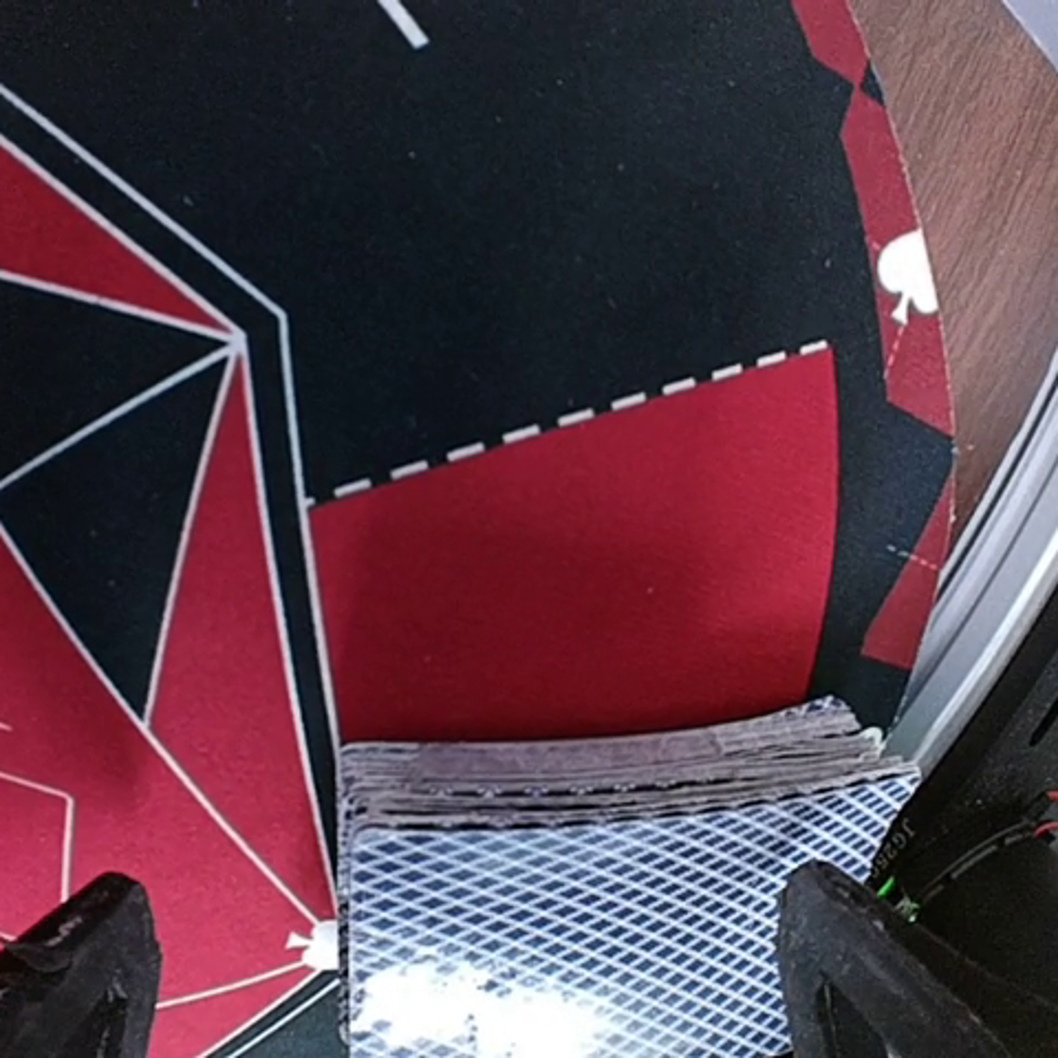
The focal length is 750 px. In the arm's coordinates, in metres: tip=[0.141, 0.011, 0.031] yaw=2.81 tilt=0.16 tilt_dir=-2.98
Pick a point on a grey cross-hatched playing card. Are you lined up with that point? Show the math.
Grey cross-hatched playing card: pixel (525, 926)
Where the gripper would land: (466, 926)
Offset right in the image: about 0.008 m
Offset up in the image: about 0.003 m
Image right, in the arm's axes = (cos(yaw), sin(yaw)) = (cos(2.81), sin(2.81)) = (-0.946, 0.326)
Image up, in the arm's axes = (-sin(yaw), cos(yaw)) = (-0.326, -0.946)
Move = offset right * image right + offset up * image up = 0.008 * (-0.946, 0.326) + 0.003 * (-0.326, -0.946) = (-0.009, 0.000) m
New position = tip + move = (0.141, 0.011) + (-0.009, 0.000) = (0.132, 0.011) m
Distance to move = sqrt((-0.009)^2 + 0.000^2) = 0.009 m
Lined up (within 0.02 m)? 0.009 < 0.02, so yes
